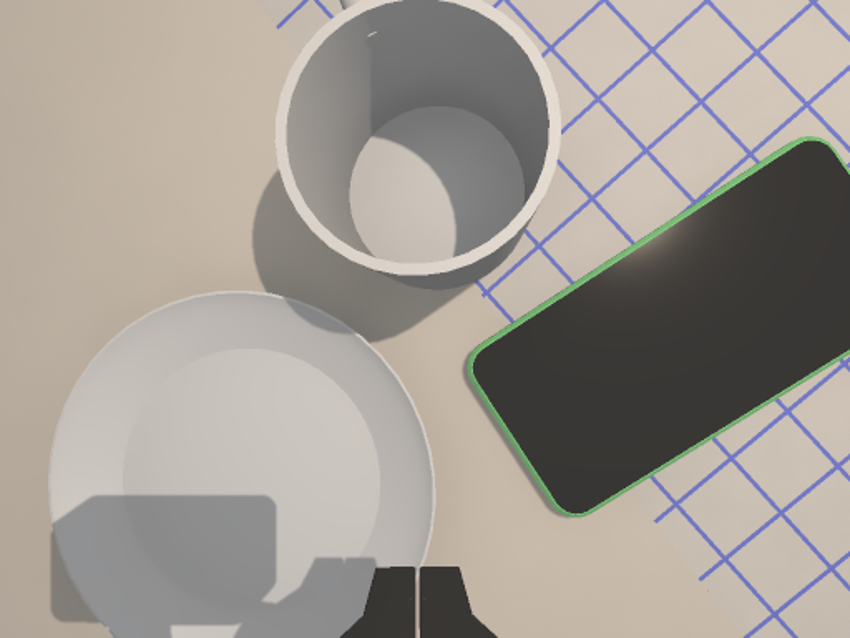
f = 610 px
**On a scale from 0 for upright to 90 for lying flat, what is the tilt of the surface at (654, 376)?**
90 degrees

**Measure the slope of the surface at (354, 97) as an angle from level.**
90 degrees

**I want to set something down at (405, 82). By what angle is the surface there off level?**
90 degrees

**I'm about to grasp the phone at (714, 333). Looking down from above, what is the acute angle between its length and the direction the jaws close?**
33 degrees

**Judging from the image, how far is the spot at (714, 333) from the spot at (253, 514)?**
19 centimeters

